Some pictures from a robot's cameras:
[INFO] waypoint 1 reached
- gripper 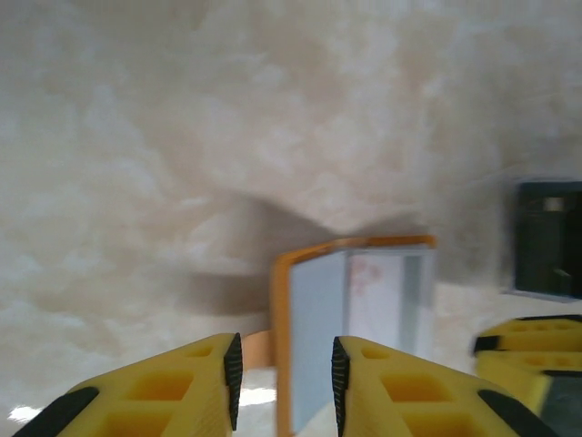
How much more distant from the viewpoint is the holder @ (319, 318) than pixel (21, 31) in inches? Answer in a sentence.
The difference in camera distance, the holder @ (319, 318) minus pixel (21, 31), is 1.9in.
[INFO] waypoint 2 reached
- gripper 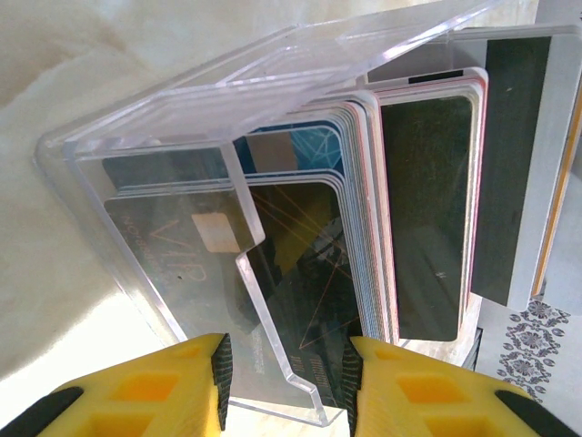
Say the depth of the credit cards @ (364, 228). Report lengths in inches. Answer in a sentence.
Seen from the camera, the credit cards @ (364, 228) lie at a depth of 2.9in.
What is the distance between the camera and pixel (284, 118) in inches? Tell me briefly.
Pixel (284, 118) has a depth from the camera of 2.5in.
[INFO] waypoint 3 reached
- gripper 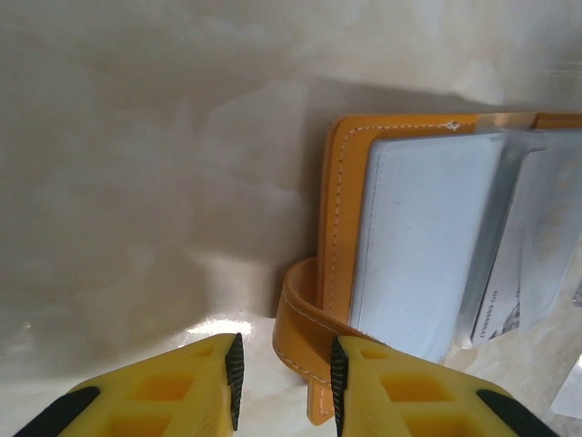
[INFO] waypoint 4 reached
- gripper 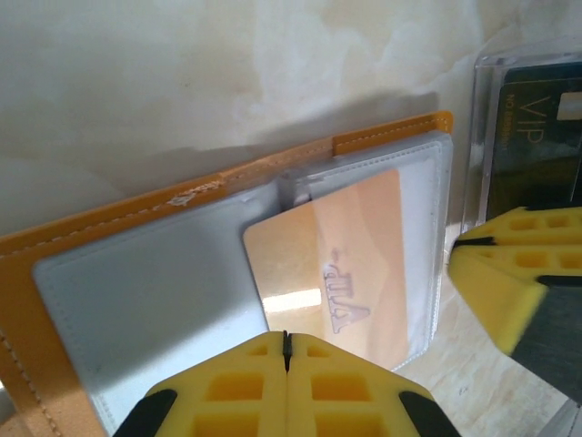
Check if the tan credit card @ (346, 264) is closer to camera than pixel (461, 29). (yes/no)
Yes
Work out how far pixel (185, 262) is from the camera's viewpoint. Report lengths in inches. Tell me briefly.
Measured from the camera, pixel (185, 262) is 3.5in away.
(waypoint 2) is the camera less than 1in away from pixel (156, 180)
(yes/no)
No
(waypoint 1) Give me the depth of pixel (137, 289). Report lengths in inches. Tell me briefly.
Pixel (137, 289) appears at a camera distance of 7.5in.
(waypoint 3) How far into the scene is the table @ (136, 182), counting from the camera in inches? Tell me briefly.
Measured from the camera, the table @ (136, 182) is 3.1in away.
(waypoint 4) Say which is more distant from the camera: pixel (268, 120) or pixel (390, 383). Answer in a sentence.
Between pixel (268, 120) and pixel (390, 383), the object deeper in the scene is pixel (268, 120).
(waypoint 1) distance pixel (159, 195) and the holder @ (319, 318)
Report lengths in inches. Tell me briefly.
Pixel (159, 195) and the holder @ (319, 318) are 4.4in apart.
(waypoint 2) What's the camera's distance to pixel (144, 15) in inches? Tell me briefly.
Pixel (144, 15) sits 3.4in from the camera.
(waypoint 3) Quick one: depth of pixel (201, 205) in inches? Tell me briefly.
The picture puts pixel (201, 205) at a depth of 3.4in.
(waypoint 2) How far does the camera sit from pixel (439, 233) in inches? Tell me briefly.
The camera sees pixel (439, 233) at a depth of 3.8in.
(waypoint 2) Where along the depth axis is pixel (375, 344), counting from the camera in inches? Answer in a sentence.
The distance from the camera to pixel (375, 344) comes out to 3.3in.
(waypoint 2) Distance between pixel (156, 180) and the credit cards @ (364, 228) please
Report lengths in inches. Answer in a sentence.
The straight-line distance between pixel (156, 180) and the credit cards @ (364, 228) is 1.7in.
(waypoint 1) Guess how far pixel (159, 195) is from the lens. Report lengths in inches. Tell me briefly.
The range from the camera to pixel (159, 195) is 7.5in.
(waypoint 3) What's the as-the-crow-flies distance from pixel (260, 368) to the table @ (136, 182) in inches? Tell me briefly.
Between pixel (260, 368) and the table @ (136, 182), the distance is 2.9in.
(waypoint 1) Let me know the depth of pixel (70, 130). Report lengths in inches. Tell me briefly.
Pixel (70, 130) appears at a camera distance of 6.7in.
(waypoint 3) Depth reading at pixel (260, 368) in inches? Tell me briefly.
The depth of pixel (260, 368) is 4.6in.
